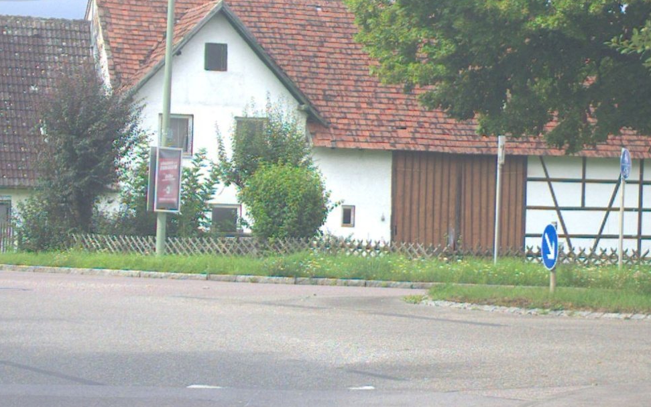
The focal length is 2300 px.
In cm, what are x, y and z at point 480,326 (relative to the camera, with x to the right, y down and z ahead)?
(173, 137, 2572)

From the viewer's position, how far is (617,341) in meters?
23.5

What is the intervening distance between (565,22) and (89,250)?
57.0 feet

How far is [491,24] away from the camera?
29.3 m

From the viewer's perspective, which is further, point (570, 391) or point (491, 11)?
point (491, 11)

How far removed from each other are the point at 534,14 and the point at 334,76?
40912 mm

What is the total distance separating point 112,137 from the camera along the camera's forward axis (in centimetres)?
5137

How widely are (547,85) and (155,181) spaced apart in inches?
939

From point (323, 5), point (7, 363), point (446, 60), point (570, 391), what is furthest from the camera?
point (323, 5)

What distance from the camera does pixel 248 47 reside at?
67.7 meters

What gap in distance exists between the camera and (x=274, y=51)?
6789 centimetres

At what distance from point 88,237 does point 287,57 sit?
16975 mm

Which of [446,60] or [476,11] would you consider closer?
[476,11]

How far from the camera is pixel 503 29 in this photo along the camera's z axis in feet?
96.9

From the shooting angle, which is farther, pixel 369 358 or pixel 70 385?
pixel 369 358

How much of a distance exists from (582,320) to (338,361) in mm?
7259

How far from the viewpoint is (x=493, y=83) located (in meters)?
32.4

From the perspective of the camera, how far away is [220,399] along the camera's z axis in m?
16.9

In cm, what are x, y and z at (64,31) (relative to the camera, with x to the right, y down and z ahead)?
(-796, -521, 6990)

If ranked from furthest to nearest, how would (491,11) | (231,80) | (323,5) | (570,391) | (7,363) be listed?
(323,5), (231,80), (491,11), (7,363), (570,391)

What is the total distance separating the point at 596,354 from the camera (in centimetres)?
2178

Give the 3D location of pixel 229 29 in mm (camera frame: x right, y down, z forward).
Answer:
(-2811, -5069, 67544)

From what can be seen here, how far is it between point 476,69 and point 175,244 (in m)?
21.2
